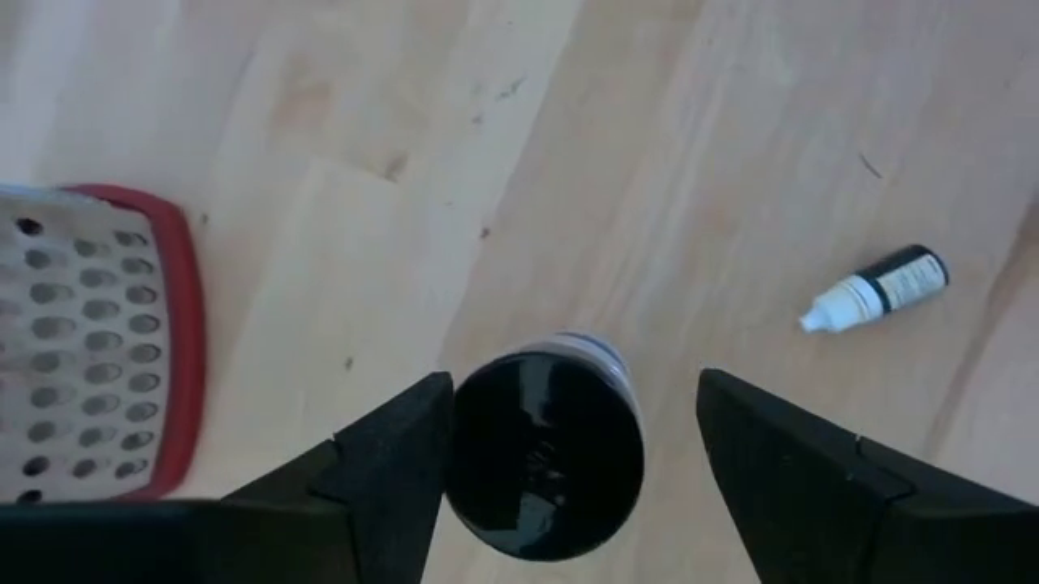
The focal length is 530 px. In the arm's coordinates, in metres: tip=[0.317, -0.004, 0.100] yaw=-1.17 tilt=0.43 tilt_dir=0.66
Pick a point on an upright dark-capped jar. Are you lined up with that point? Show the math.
Upright dark-capped jar: at (544, 442)
Spot straight below the gripper: (573, 385)
Offset right in the image ≈ -0.007 m
Offset up in the image ≈ -0.012 m
Image right, in the arm's axes = (cos(yaw), sin(yaw)) = (cos(-1.17), sin(-1.17)) = (0.390, -0.921)
Image up, in the arm's axes = (-sin(yaw), cos(yaw)) = (0.921, 0.390)
Move = offset right × image right + offset up × image up = -0.007 × (0.390, -0.921) + (-0.012) × (0.921, 0.390) = (-0.014, 0.002) m
New position = tip + move = (0.317, -0.004) + (-0.014, 0.002) = (0.303, -0.002) m
Distance to move = √((-0.014)² + 0.002²) = 0.014 m
Lined up (within 0.02 m)? 0.014 < 0.02, so yes
